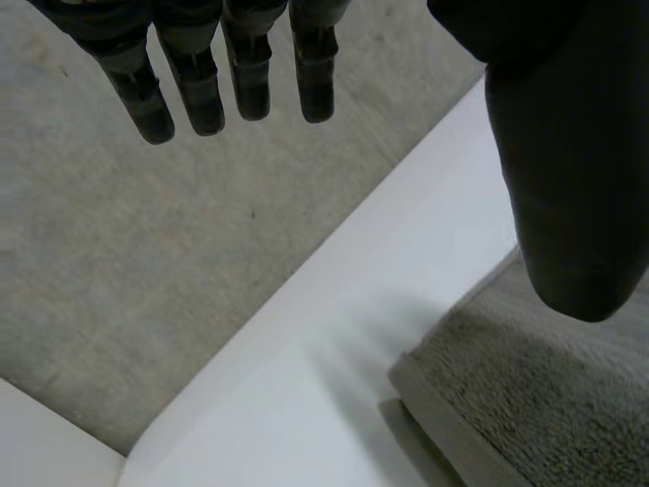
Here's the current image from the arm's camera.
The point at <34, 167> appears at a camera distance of 47.2 cm.
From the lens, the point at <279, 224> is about 56.5 cm away.
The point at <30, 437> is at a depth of 44.0 cm.
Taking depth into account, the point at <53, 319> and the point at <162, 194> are 20.9 cm apart.
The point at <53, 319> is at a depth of 50.0 cm.
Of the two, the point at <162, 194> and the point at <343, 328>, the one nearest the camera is the point at <343, 328>.
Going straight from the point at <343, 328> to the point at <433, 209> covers 15.0 cm.
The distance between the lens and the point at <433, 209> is 39.5 cm.
